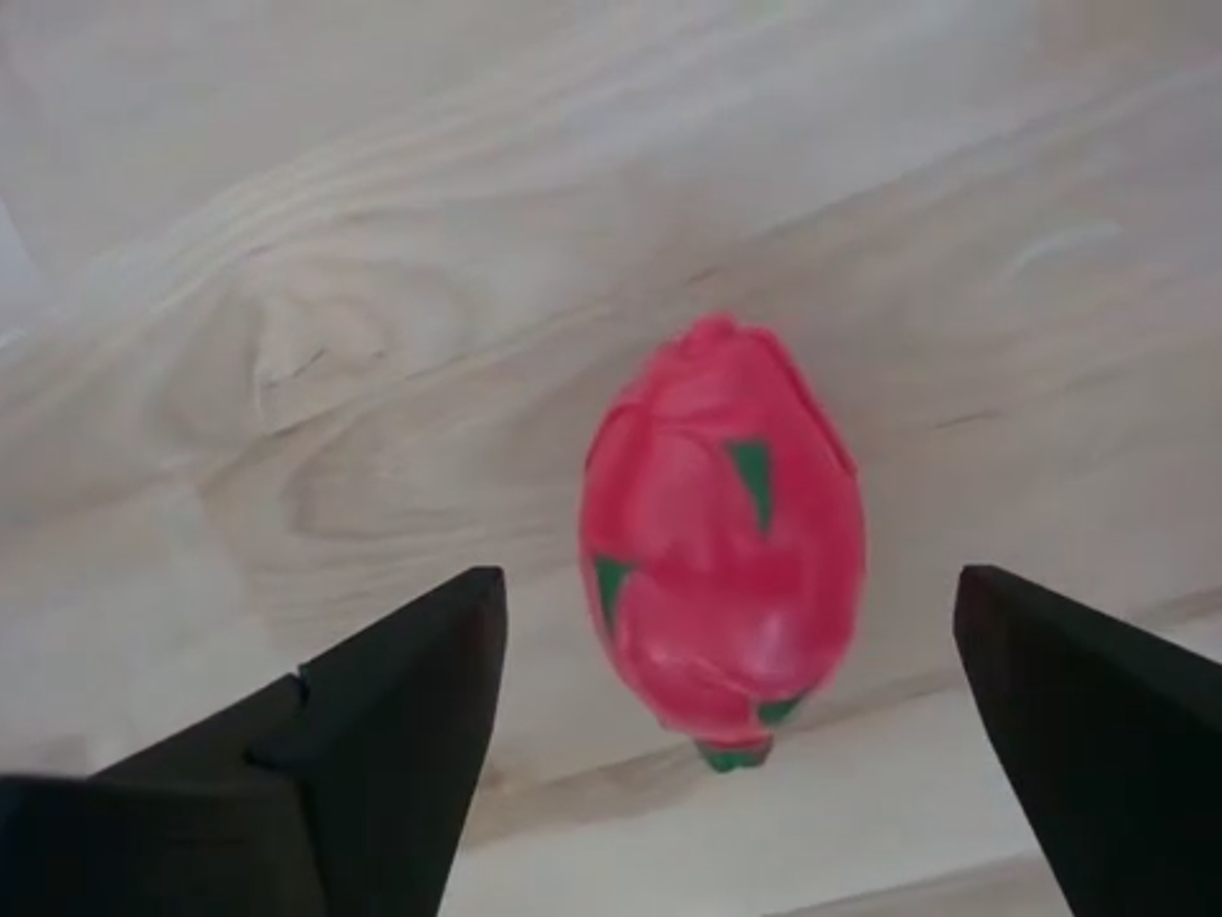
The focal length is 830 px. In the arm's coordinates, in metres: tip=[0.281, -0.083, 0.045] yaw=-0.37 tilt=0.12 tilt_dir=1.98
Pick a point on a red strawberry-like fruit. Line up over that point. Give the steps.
Red strawberry-like fruit: at (719, 566)
Spot straight below the gripper: (739, 581)
Error right in the image ≈ -0.003 m
Error up in the image ≈ 0.002 m
Image right, in the arm's axes = (cos(yaw), sin(yaw)) = (cos(-0.37), sin(-0.37)) = (0.932, -0.362)
Image up, in the arm's axes = (-sin(yaw), cos(yaw)) = (0.362, 0.932)
Move = error right · image right + error up · image up = -0.003 · (0.932, -0.362) + 0.002 · (0.362, 0.932) = (-0.002, 0.003) m
New position = tip + move = (0.281, -0.083) + (-0.002, 0.003) = (0.279, -0.080) m
Length of the move = √((-0.002)² + 0.003²) = 0.004 m
Lined up to begin with (within 0.02 m)? 0.004 < 0.02, so yes
